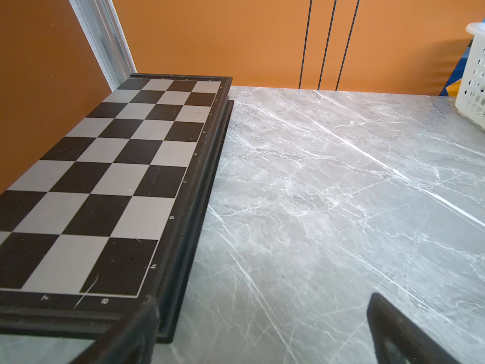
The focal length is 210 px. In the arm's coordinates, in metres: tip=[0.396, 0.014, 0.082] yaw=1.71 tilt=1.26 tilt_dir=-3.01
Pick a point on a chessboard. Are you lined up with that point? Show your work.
Chessboard: pixel (98, 182)
Spot straight below the gripper: (261, 343)
Error right in the image ≈ -0.143 m
Error up in the image ≈ 0.100 m
Image right, in the arm's axes = (cos(yaw), sin(yaw)) = (cos(1.71), sin(1.71)) = (-0.139, 0.990)
Image up, in the arm's axes = (-sin(yaw), cos(yaw)) = (-0.990, -0.139)
Move = error right × image right + error up × image up = -0.143 × (-0.139, 0.990) + 0.100 × (-0.990, -0.139) = (-0.079, -0.155) m
Goal = tip + move = (0.396, 0.014) + (-0.079, -0.155) = (0.317, -0.141) m
Length of the move = √((-0.079)² + (-0.155)²) = 0.174 m
Lined up (within 0.02 m)? 0.174 ≥ 0.02, so no
